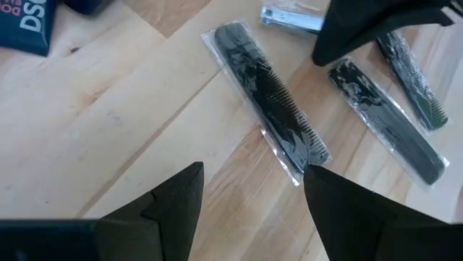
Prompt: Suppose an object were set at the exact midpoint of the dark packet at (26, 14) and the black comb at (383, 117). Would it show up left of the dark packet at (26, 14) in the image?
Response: no

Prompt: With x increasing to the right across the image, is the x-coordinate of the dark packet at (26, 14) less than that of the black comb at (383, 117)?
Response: yes

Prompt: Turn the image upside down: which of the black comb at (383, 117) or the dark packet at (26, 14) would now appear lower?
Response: the dark packet

